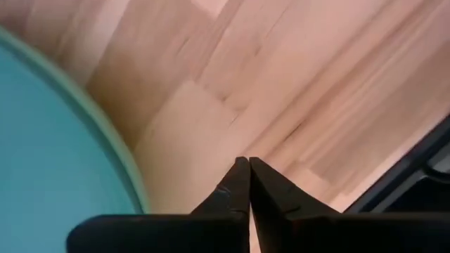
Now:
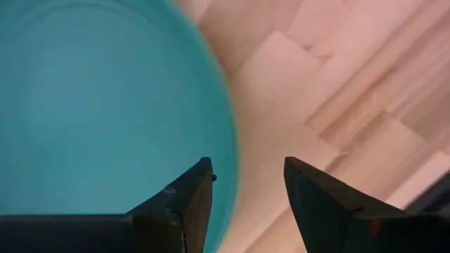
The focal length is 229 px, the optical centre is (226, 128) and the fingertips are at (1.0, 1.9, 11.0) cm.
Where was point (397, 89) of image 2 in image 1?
[307, 141]
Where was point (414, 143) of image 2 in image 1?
[322, 186]
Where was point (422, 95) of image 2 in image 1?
[328, 146]
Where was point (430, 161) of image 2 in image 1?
[334, 200]
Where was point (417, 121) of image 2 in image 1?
[325, 168]
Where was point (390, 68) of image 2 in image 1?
[302, 120]
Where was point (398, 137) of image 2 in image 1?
[309, 182]
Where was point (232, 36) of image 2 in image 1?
[142, 78]
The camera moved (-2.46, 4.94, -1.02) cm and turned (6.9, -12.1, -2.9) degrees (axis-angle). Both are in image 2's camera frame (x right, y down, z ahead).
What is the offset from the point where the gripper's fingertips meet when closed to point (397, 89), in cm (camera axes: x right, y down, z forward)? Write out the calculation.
Match in image 1: (307, 141)
Lens distortion: small
With the camera's turn undone = (307, 141) rotated by (-6.9, 12.1, 2.9) degrees = (367, 178)
Shift in y = 178 - 89 = 89 px
Pixels from centre = 178 - 128 = 50 px
Depth = (focal length × move down - pixels from centre × move ahead) / shift = (229 × 4.94 - 50 × (-1.02)) / 89 = (1131.26 - (-51)) / 89 = 1182.26 / 89 = 13.3 cm
Right of the camera ≈ 10.1 cm
Down from the camera ≈ -2.3 cm
From the fingertips = (right, down, depth) - fingertips = (10.1, -2.3, 13.3) - (1.0, 1.9, 11.0) = (9.1, -4.2, 2.3) cm
Between the fingers? no
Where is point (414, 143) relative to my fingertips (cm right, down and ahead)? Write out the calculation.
Match in image 1: (322, 186)
Lens distortion: small
With the camera's turn undone = (322, 186) rotated by (-6.9, 12.1, 2.9) degrees = (387, 233)
Shift in y = 233 - 143 = 90 px
Pixels from centre = 233 - 128 = 105 px
Depth = (focal length × move down - pixels from centre × move ahead) / shift = (229 × 4.94 - 105 × (-1.02)) / 90 = (1131.26 - (-107.1)) / 90 = 1238.36 / 90 = 13.8 cm
Right of the camera ≈ 11.5 cm
Down from the camera ≈ 0.9 cm
From the fingertips = (right, down, depth) - fingertips = (11.5, 0.9, 13.8) - (1.0, 1.9, 11.0) = (10.5, -1.0, 2.8) cm
Between the fingers? no
